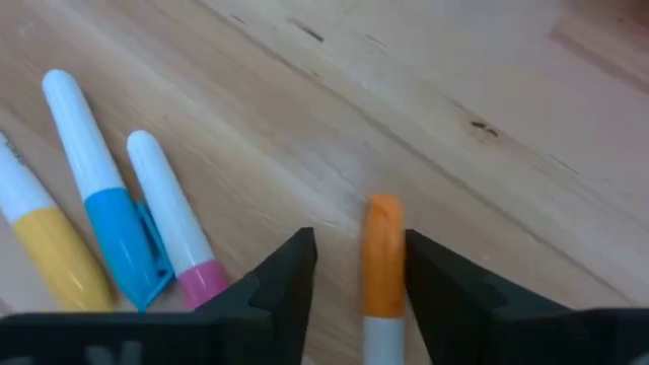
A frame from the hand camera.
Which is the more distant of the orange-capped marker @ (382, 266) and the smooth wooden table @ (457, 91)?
smooth wooden table
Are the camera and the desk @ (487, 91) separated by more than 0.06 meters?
Yes.
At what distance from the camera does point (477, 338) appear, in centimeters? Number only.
6.2
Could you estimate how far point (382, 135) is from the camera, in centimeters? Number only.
11.2
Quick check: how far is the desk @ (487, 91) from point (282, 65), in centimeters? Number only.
7.4
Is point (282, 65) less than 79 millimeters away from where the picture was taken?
No.
